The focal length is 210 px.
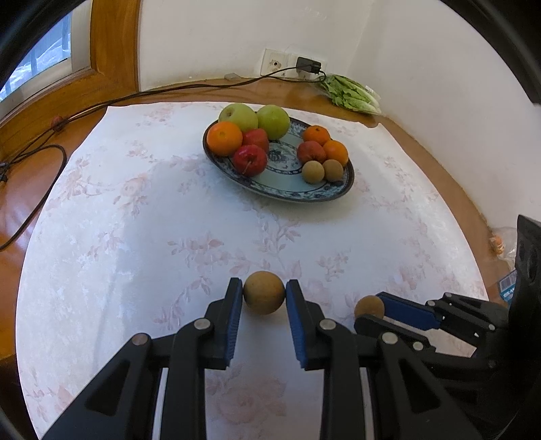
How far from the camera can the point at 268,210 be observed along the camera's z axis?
7.17 inches

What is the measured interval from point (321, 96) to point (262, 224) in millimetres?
506

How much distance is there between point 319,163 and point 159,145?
0.601 ft

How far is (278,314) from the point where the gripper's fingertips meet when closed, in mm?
24

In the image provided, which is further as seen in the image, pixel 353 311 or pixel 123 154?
pixel 123 154

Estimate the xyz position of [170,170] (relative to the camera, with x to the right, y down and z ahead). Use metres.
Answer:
(-0.091, -0.061, 0.186)

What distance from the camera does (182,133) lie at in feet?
0.750

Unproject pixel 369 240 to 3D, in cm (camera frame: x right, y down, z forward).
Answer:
(10.9, 0.9, 19.0)

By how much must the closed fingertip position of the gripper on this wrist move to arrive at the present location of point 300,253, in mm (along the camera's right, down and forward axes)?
(31, -17, 33)

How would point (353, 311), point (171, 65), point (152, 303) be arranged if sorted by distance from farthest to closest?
point (171, 65) > point (353, 311) > point (152, 303)

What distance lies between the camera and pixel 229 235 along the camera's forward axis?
16.0 centimetres

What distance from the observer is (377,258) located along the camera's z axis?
0.587 ft

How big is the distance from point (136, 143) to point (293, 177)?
0.194 m

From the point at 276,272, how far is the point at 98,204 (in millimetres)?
171

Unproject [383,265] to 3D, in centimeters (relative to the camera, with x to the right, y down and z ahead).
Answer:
(11.9, 3.3, 17.6)

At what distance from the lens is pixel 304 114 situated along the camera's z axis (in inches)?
13.41

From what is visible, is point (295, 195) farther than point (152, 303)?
Yes

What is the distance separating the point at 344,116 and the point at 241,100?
247mm

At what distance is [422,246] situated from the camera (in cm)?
20.4

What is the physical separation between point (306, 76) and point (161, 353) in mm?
752

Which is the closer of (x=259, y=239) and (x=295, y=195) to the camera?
(x=259, y=239)

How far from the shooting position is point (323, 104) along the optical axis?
43.0 cm

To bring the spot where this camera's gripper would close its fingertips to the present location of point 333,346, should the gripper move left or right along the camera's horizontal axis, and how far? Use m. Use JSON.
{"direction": "right", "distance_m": 0.027}

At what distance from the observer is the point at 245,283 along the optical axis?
12.0cm

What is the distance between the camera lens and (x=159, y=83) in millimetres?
338

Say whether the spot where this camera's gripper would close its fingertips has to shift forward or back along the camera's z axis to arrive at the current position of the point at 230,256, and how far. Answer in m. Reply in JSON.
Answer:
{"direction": "forward", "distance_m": 0.019}

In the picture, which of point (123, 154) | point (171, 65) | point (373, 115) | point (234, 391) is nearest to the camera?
point (234, 391)
